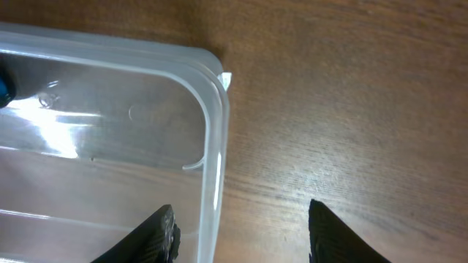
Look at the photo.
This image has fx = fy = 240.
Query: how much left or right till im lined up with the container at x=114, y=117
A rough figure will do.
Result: Left: 4 in.
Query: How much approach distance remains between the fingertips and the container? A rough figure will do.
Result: ~5 in.
